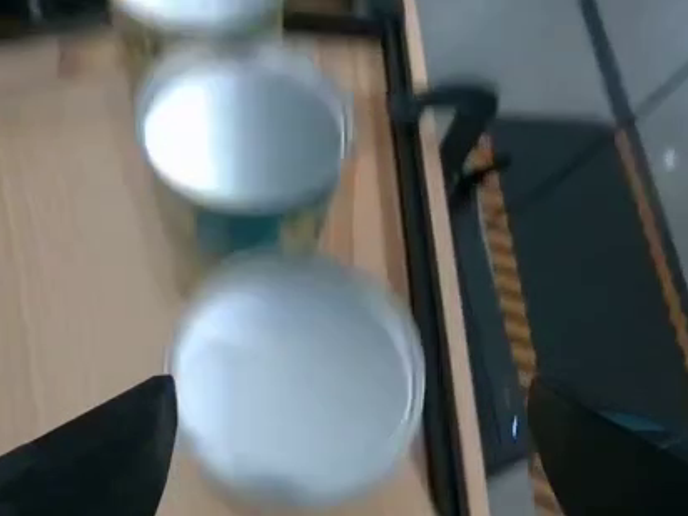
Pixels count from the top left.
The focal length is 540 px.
What two moves in the plane perpendicular to the gripper's axis would put the TCP in line with the tall can at (216, 25)?
Left 42 mm, up 79 mm.
Going 200 mm along the direction the fingers point: short of the tall can at (216, 25) still? (yes/no)
No.
